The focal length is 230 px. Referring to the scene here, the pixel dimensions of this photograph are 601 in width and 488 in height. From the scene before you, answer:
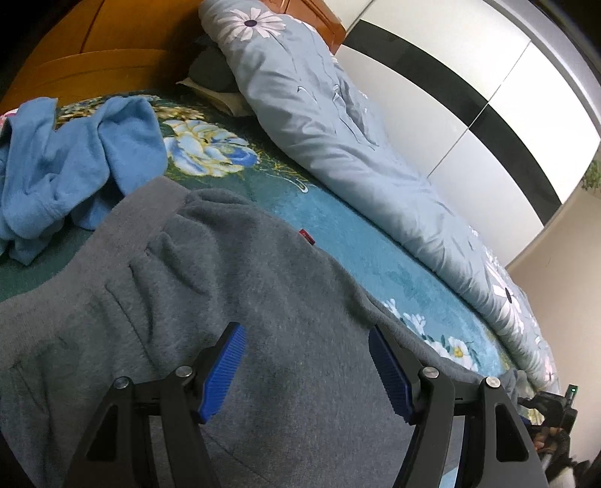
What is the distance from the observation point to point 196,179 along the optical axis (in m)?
0.253

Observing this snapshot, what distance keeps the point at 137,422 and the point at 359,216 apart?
0.403 m

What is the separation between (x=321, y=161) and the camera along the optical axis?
376mm

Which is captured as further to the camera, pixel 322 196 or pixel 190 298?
pixel 322 196

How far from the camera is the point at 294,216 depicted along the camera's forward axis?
29.8 cm

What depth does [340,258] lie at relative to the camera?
0.945 feet

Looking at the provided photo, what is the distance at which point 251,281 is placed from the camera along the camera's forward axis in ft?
0.527

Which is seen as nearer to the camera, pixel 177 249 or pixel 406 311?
pixel 177 249

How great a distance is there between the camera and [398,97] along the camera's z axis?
3.724 feet

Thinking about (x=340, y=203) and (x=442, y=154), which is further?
(x=442, y=154)

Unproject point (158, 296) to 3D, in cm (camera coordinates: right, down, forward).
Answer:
(-9.0, 2.0, 12.2)

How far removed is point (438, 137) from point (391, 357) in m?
1.648

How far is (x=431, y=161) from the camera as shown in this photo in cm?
128.5

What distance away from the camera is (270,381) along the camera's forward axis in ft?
0.449

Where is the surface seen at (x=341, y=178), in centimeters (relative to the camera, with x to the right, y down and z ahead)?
(6.7, -14.9, 37.9)

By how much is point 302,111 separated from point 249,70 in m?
0.139

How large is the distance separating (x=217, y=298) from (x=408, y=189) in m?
0.501
